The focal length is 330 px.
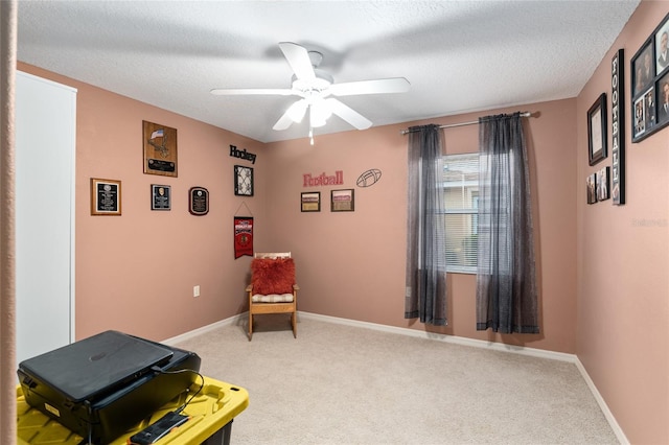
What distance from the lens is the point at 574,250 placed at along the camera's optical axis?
3039 mm

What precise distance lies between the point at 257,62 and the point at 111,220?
1929 millimetres

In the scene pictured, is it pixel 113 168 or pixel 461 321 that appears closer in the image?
pixel 113 168

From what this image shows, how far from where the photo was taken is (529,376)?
9.03ft

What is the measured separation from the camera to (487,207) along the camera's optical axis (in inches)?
128

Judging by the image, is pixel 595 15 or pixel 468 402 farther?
pixel 468 402

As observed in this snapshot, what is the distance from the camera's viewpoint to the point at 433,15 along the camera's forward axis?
187cm

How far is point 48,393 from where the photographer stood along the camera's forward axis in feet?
2.67

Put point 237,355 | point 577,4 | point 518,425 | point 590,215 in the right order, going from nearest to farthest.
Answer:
point 577,4 < point 518,425 < point 590,215 < point 237,355

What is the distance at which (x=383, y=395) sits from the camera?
2467mm

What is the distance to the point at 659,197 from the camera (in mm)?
1569

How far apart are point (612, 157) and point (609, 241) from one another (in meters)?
0.56

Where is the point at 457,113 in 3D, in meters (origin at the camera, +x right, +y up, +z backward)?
(1.31, 1.16, -3.49)

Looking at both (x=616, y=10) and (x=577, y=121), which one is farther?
(x=577, y=121)

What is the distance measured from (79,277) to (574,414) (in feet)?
12.6

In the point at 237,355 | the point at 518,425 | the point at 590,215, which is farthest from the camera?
the point at 237,355

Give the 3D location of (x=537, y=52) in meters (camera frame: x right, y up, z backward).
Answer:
(1.40, 1.17, -2.26)

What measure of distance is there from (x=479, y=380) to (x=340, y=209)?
7.76ft

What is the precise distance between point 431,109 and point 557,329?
247 cm

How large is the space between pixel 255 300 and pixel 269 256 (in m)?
0.68

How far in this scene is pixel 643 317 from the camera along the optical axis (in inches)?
68.1

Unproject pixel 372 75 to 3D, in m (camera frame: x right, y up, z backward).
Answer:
(0.31, 1.17, -2.62)

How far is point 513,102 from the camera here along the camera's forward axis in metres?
3.18
